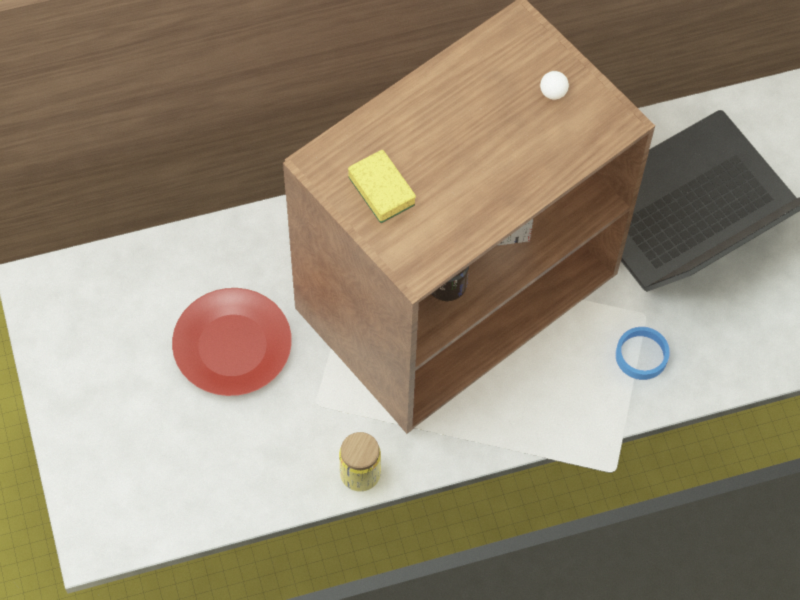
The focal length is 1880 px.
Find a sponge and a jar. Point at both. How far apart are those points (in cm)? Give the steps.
Sponge: pixel (381, 186), depth ~ 280.3 cm
Jar: pixel (360, 461), depth ~ 305.6 cm
Difference in the image plane ~ 43.3 cm
Depth difference = 305.6 - 280.3 = 25.3 cm
Distance = sqrt(difference in the image plane**2 + depth difference**2) = sqrt(43.3**2 + 25.3**2) = 50.1 cm
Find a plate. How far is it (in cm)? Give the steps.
Location: (231, 341)
Edge pixels: (172, 342), (291, 342)
Size in pixels = 291 - 172 = 119 px
Actual size ~ 20.5 cm
Distance from the camera = focal length * actual size / size in pixels = 1880 * 20.5 / 119 = 323.9 cm
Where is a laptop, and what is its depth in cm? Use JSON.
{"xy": [701, 202], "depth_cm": 339.1}
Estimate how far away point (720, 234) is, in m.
3.363
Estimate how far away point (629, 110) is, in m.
2.905
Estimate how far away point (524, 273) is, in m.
3.049
